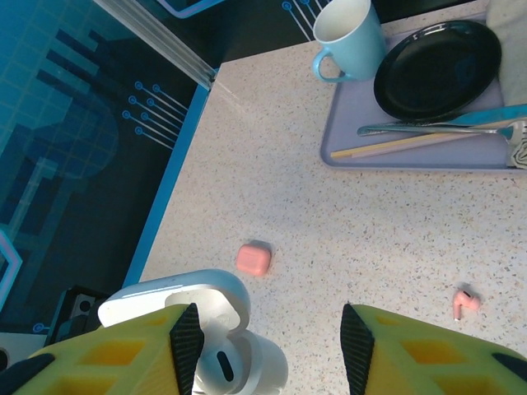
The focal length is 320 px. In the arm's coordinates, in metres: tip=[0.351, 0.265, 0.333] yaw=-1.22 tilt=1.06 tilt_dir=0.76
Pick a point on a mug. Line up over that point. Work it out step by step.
Mug: at (356, 48)
Where the gripper would land: (453, 348)
Gap right in the picture: about -0.016 m
Gap up in the picture: about 0.368 m
Picture right, in the arm's axes = (cos(yaw), sin(yaw)) = (cos(-1.22), sin(-1.22)) = (0.344, -0.939)
Picture up, in the arm's axes = (-sin(yaw), cos(yaw)) = (0.939, 0.344)
Move = gap right * picture right + gap up * picture up = -0.016 * (0.344, -0.939) + 0.368 * (0.939, 0.344) = (0.340, 0.142) m
Target = tip + move = (0.351, 0.265) + (0.340, 0.142) = (0.691, 0.407) m
Distance to move = sqrt(0.340^2 + 0.142^2) = 0.368 m
Already lined up (within 0.02 m)? 0.368 >= 0.02, so no
